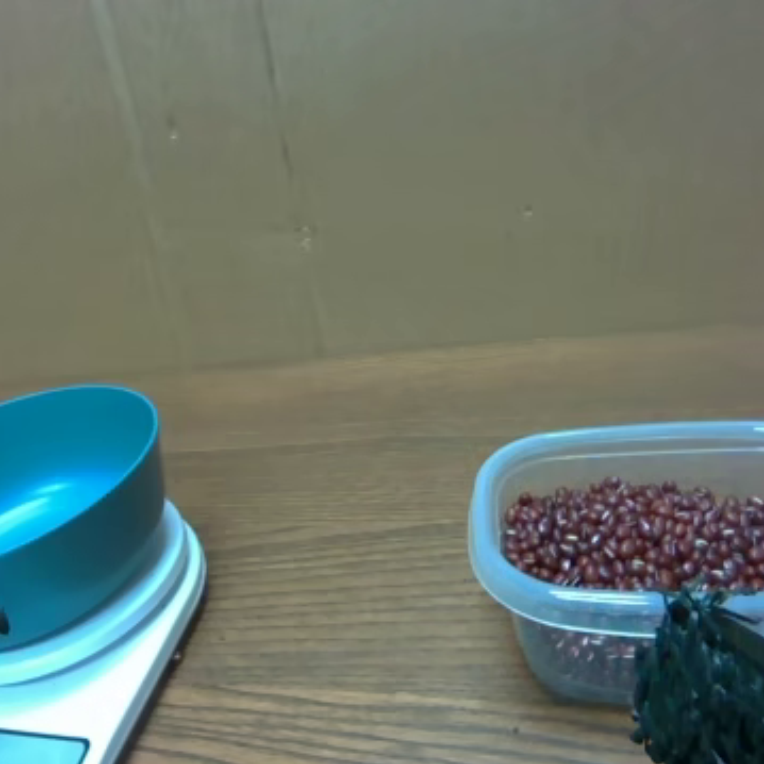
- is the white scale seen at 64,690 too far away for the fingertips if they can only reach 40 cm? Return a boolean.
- False
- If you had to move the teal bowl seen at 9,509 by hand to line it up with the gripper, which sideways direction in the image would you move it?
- Right
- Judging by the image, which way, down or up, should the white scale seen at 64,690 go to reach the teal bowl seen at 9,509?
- Up
